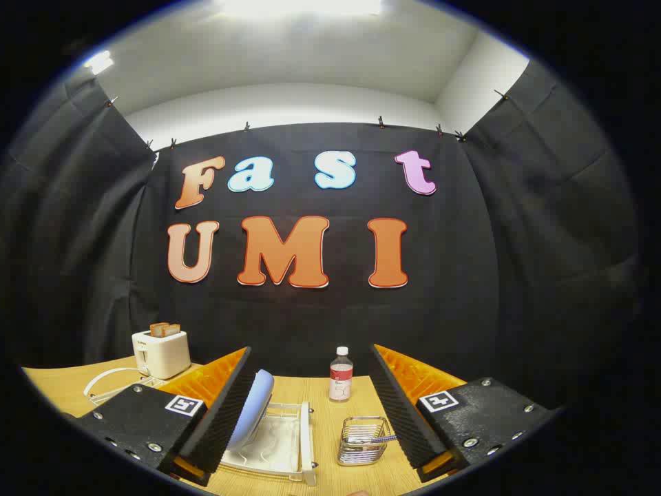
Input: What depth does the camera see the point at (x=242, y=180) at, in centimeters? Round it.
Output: 94 cm.
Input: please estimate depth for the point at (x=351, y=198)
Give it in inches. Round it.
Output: 36 in.
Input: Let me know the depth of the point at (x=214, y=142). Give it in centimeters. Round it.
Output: 102 cm.
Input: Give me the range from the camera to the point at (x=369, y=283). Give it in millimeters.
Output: 809 mm.
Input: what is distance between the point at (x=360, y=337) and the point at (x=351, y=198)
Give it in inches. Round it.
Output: 24 in.
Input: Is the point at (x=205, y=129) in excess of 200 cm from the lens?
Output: Nope.
